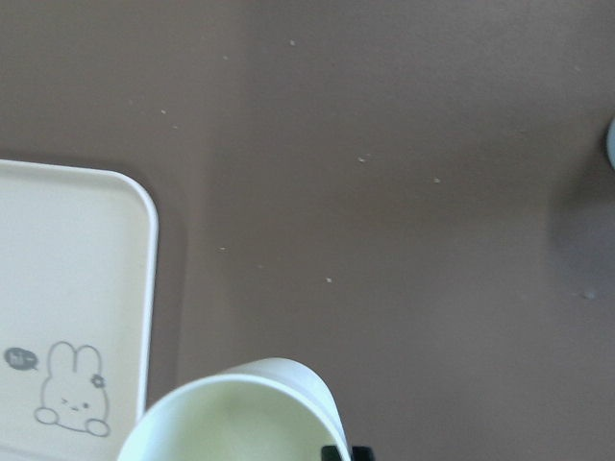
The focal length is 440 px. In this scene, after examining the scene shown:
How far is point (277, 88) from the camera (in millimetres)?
279

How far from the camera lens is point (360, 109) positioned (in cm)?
27.0

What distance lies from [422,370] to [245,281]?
0.122 metres

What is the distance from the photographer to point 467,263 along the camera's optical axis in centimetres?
26.2

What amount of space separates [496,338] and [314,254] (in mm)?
118

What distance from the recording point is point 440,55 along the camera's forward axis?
260mm

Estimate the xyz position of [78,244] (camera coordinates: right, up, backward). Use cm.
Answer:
(-15.9, -1.1, -30.7)

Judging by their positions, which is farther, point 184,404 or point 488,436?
point 488,436

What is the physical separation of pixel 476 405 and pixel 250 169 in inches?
7.84

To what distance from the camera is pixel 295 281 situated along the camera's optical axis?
0.922ft

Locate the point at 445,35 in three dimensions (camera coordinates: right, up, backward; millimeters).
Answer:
(80, 113, -259)

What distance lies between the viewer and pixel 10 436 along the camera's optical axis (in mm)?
325

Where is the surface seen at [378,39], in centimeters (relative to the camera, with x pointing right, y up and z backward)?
(4.2, 11.3, -26.6)

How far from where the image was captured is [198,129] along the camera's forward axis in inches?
11.39

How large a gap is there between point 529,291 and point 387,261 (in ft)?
0.270

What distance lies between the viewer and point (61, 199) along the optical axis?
30.9 cm

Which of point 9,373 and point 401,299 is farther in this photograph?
point 9,373

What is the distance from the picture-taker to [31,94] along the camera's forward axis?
31.1cm

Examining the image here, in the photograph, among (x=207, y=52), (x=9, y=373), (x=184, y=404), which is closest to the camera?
(x=184, y=404)

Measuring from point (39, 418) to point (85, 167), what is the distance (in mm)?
184

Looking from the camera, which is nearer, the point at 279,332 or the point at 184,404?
the point at 184,404

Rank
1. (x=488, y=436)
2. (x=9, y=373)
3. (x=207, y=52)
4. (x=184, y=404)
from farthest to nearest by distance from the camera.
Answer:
(x=9, y=373), (x=207, y=52), (x=488, y=436), (x=184, y=404)

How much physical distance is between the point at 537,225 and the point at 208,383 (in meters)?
0.198
